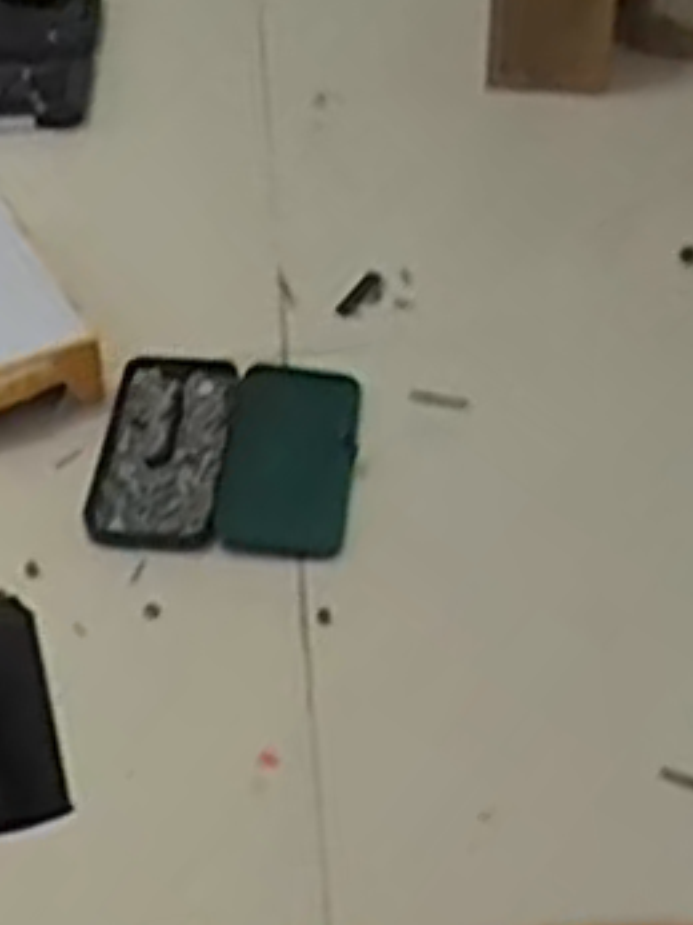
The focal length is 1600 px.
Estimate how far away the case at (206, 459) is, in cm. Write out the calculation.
Edges: (98, 457), (358, 457)
True span ≈ 25.6 cm
Span in the image = 358 - 98 = 260 px
Distance from the camera = focal length * true span / span in the image = 1600 * 25.6 / 260 = 157.5 cm
